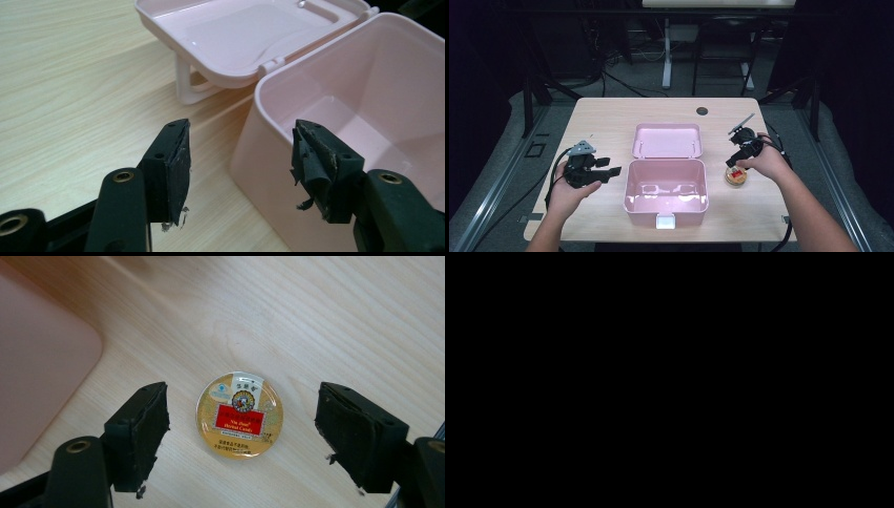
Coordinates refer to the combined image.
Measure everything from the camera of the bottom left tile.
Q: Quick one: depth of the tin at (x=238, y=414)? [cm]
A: 18.1 cm
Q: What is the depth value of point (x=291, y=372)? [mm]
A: 209 mm
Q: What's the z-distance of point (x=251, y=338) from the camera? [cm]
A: 20.8 cm
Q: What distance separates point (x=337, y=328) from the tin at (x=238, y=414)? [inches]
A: 4.9 in
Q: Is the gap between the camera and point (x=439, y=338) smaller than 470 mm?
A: Yes
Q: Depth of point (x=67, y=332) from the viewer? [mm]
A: 148 mm
